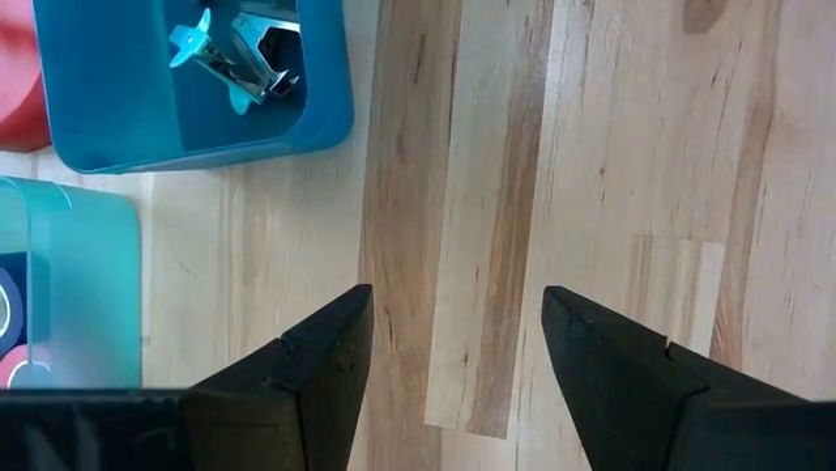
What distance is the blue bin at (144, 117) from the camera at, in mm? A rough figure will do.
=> About 229 mm from the camera.
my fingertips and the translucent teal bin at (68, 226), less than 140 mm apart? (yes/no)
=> no
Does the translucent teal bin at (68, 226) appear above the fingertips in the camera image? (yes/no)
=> Yes.
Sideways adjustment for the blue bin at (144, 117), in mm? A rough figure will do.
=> Estimate: 162 mm to the left.
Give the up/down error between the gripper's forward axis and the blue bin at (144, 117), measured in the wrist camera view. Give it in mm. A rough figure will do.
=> Approximately 40 mm up.
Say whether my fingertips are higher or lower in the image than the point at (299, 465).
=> The fingertips are higher in the image.
